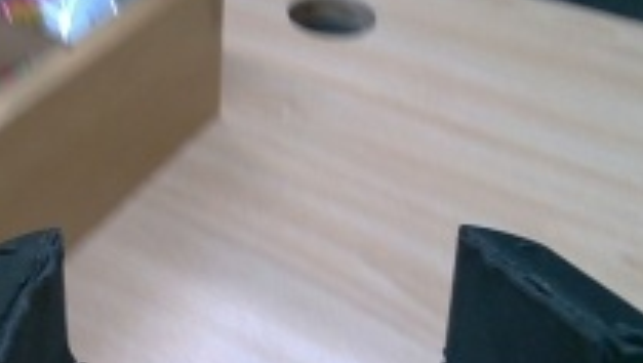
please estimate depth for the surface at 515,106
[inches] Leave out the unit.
14

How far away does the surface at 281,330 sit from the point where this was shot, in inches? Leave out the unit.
9

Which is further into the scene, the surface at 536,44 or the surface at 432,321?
surface at 536,44

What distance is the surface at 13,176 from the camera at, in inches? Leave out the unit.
8

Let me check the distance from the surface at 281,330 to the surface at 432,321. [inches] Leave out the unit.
2

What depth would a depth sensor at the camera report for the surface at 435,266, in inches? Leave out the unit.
10

